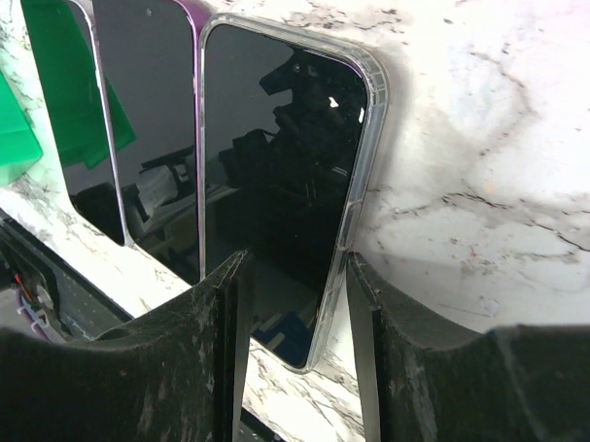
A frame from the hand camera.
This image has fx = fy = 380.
Question: Find the distance between the dark phone @ 59,21 and the camera. Round it.
Answer: 19 centimetres

Question: Which side would I find the dark phone @ 59,21 on relative to my fingers, left or right?
Answer: Left

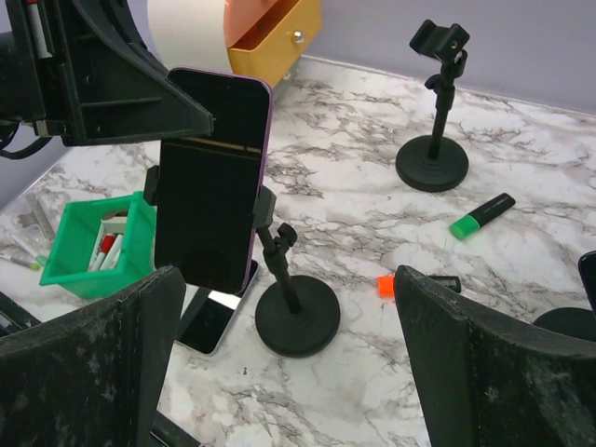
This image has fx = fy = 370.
Question: Find the distance between the black phone stand @ 296,314 and the camera. Round it.
Answer: 47 centimetres

